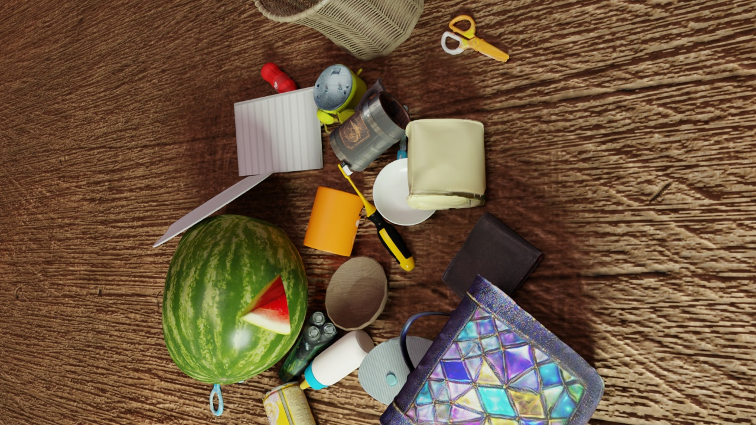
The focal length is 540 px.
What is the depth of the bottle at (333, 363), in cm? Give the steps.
Opposite edges: (301, 389), (370, 337)
Physical span across the line of sight ~ 13.3 cm
Span in pixels = sqrt((370 - 301)**2 + (389 - 337)**2) = 86 px
Depth = focal length * physical span / span in pixels = 540 * 13.3 / 86 = 83.5 cm
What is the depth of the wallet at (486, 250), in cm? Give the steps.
Opposite edges: (512, 230), (461, 298)
Physical span across the line of sight ~ 11.5 cm
Span in pixels = sqrt((512 - 461)**2 + (298 - 230)**2) = 85 px
Depth = focal length * physical span / span in pixels = 540 * 11.5 / 85 = 73.1 cm
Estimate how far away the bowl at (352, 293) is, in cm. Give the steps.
Opposite edges: (357, 256), (357, 329)
Physical span across the line of sight ~ 11.3 cm
Span in pixels = 329 - 256 = 73 px
Depth = focal length * physical span / span in pixels = 540 * 11.3 / 73 = 83.6 cm
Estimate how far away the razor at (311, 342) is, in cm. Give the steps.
Opposite edges: (329, 319), (279, 378)
Physical span across the line of sight ~ 12.4 cm
Span in pixels = sqrt((329 - 279)**2 + (378 - 319)**2) = 77 px
Depth = focal length * physical span / span in pixels = 540 * 12.4 / 77 = 87.0 cm
